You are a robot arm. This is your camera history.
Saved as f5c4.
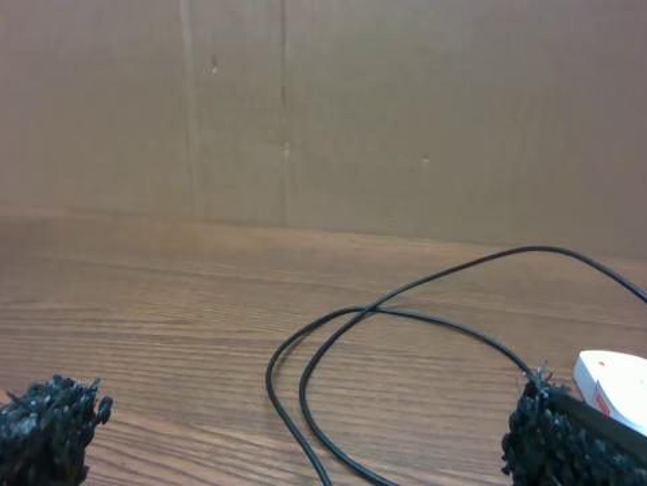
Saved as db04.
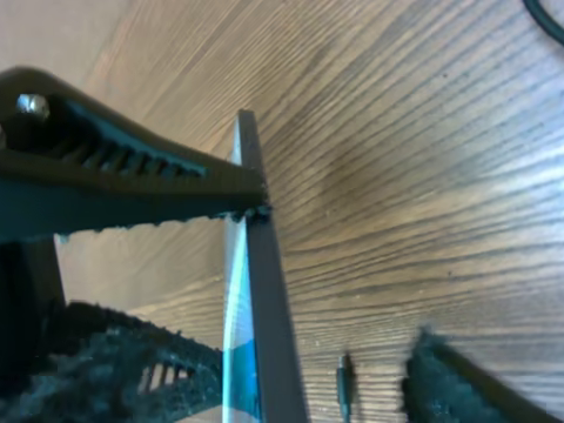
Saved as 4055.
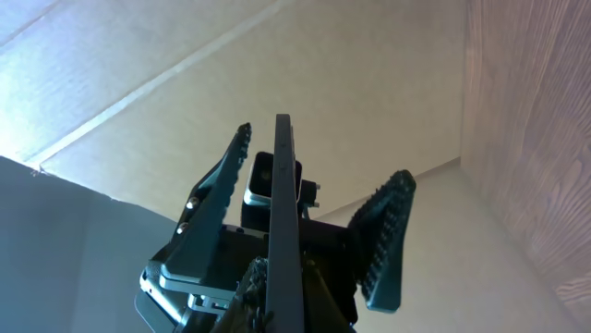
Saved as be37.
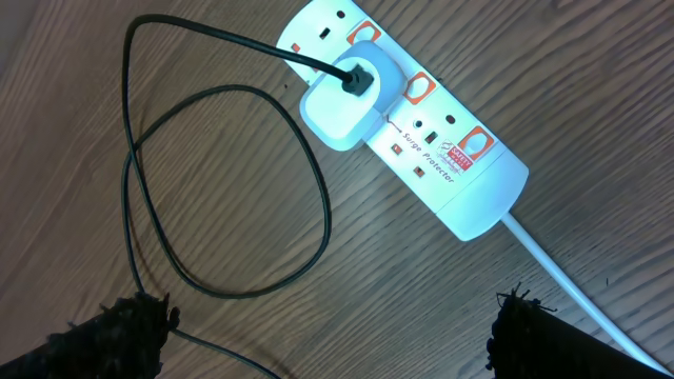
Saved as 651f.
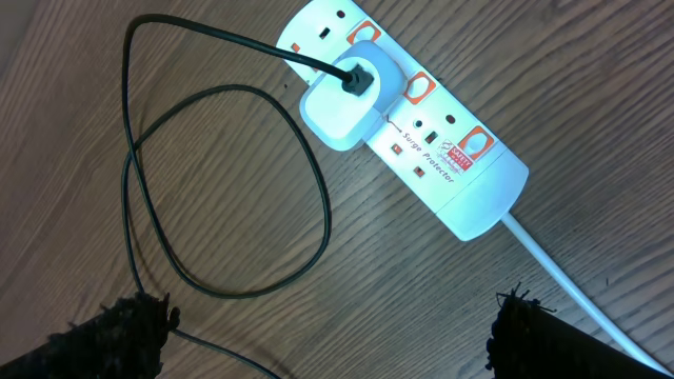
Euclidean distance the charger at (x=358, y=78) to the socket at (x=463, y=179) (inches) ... 4
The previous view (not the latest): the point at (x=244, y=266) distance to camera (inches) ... 13
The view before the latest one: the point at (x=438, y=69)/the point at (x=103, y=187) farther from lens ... point at (x=103, y=187)
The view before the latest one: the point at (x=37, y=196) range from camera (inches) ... 16
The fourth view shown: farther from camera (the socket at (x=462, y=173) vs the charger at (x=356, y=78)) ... socket
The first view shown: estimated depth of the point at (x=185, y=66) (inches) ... 24
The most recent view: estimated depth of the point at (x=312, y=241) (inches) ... 12
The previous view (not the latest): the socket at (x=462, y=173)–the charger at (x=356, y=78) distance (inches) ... 4
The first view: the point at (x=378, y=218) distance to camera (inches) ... 25
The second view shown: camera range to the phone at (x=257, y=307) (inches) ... 3
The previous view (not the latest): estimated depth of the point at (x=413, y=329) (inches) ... 11
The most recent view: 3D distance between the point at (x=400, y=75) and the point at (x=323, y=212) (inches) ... 5
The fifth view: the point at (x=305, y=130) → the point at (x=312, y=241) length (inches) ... 4
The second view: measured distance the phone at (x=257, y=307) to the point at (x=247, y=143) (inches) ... 3
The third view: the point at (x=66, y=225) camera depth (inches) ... 82
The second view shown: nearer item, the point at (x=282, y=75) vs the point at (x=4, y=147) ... point at (x=4, y=147)
